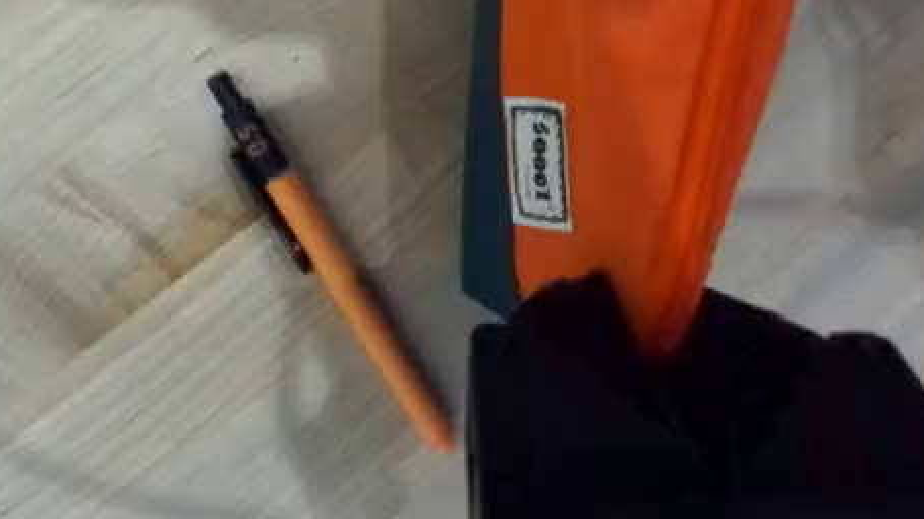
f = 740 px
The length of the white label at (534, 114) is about 33 millimetres.
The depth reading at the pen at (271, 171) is 219 millimetres.
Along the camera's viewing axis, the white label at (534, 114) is 193 millimetres out.
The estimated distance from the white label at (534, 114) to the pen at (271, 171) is 80 millimetres.
